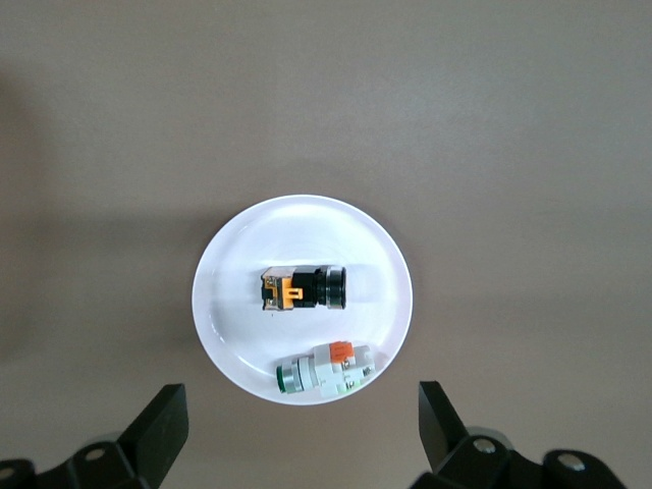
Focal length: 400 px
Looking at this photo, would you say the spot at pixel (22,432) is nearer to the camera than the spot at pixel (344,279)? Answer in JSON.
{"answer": false}
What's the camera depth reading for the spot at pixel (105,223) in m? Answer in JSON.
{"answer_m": 0.329}
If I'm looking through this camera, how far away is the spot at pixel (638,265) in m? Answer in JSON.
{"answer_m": 0.353}
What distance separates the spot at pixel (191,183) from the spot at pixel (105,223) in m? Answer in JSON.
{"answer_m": 0.080}
